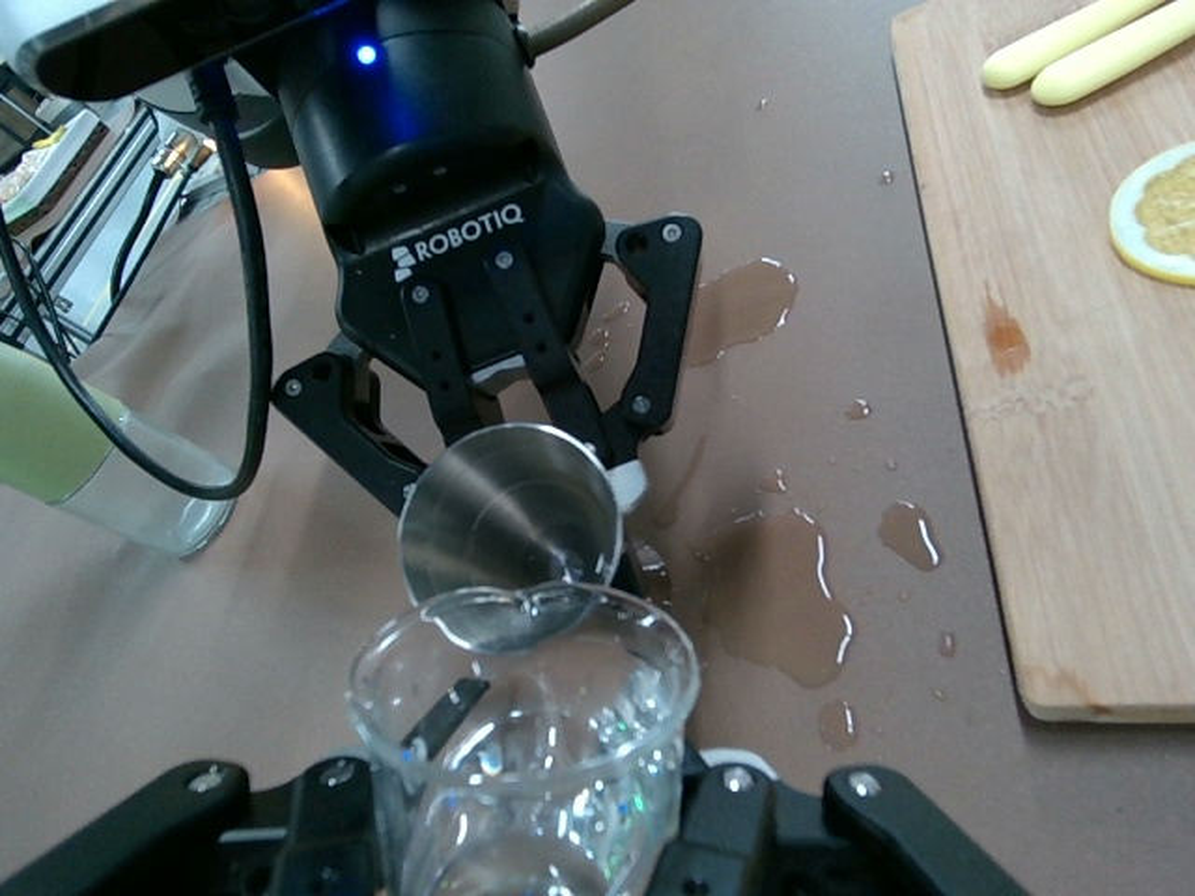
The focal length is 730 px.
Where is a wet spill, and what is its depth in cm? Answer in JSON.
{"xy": [785, 598], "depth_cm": 25.1}
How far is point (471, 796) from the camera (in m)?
0.106
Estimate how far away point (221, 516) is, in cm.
47.3
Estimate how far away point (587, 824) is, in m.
0.105
